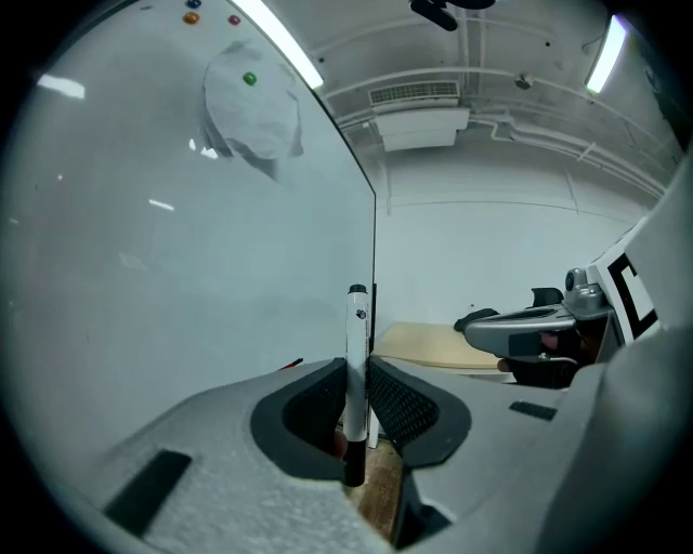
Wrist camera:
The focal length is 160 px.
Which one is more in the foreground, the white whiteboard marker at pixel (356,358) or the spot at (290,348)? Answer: The white whiteboard marker at pixel (356,358).
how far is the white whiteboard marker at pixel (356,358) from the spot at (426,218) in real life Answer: 79.6 in.
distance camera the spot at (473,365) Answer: 25.9 in.
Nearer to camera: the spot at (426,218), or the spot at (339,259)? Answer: The spot at (339,259).
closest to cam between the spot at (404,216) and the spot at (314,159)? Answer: The spot at (314,159).
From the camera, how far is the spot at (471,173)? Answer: 61.2 in.
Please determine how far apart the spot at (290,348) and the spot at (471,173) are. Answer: 99.9 in.
